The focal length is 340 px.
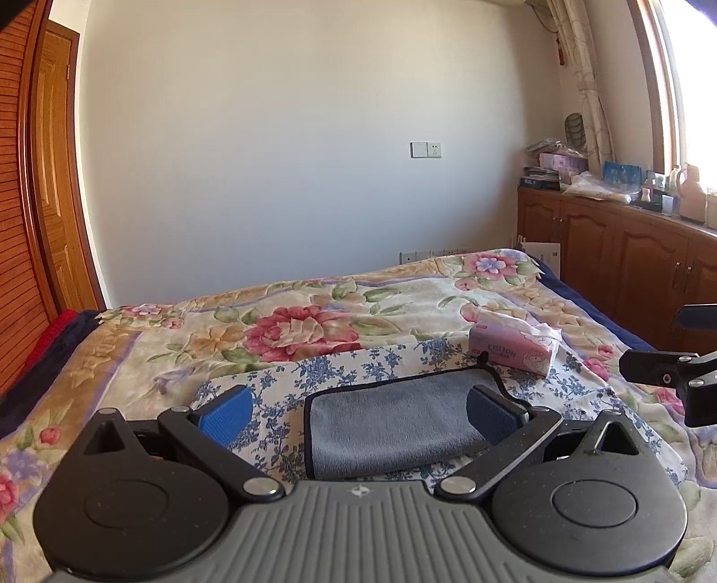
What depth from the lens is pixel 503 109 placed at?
1562 millimetres

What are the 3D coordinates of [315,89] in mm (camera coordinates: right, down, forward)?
(-238, -1116, 1406)

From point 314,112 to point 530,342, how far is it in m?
1.511

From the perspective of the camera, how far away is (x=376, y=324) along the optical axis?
2.576 feet

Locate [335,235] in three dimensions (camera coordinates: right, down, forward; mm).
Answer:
(-142, -397, 1729)

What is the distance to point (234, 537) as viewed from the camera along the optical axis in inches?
1.72

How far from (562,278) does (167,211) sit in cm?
212.5

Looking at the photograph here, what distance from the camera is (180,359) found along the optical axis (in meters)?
0.679

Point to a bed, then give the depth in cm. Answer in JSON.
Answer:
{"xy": [313, 323], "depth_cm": 80.9}

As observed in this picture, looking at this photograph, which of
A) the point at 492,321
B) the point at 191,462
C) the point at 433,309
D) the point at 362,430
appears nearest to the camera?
the point at 191,462

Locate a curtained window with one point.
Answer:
[690,76]

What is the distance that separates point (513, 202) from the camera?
70.82 inches

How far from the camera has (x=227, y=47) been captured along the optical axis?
3.971 ft

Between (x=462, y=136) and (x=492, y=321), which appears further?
(x=462, y=136)

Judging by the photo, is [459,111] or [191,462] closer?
[191,462]

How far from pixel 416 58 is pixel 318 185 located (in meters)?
0.907

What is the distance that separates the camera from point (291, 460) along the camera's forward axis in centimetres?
39.3

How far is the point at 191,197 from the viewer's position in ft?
4.946

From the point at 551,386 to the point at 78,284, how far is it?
203.1 centimetres
